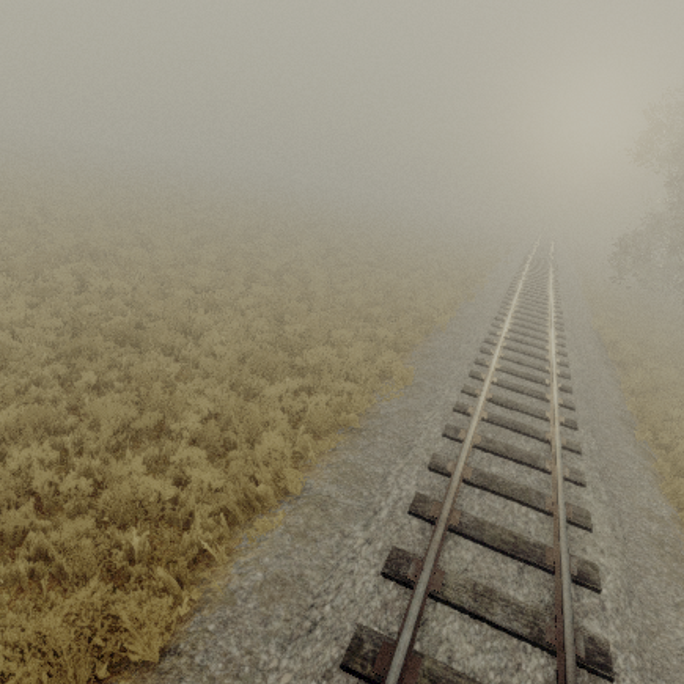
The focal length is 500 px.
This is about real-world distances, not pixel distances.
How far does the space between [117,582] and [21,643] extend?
1.53 metres

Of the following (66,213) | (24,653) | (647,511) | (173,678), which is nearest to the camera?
(173,678)

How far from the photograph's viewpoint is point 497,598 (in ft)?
19.8

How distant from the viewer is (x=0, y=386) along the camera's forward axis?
344 inches

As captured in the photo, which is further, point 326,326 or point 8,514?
point 326,326

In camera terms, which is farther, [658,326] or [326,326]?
[658,326]

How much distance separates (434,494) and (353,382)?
431cm

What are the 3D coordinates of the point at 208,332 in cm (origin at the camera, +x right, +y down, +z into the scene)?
(-330, -31, 1271)

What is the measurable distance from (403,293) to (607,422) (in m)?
10.2

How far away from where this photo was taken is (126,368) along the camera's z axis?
1045 cm

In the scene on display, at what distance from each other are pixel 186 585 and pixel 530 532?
4542 millimetres

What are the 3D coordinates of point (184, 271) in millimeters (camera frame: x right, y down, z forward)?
(-5420, -2533, 17476)

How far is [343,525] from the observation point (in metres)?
6.97

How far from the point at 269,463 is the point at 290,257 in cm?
1544

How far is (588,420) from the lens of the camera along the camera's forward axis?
11353 mm

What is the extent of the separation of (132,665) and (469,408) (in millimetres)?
7244

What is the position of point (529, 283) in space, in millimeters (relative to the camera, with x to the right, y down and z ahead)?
(10096, -3223, 26505)

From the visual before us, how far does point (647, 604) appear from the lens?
6.66 meters

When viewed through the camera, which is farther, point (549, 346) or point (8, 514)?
point (549, 346)

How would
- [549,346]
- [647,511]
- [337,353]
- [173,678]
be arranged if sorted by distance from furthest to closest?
[549,346]
[337,353]
[647,511]
[173,678]

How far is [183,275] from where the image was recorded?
17.0 meters
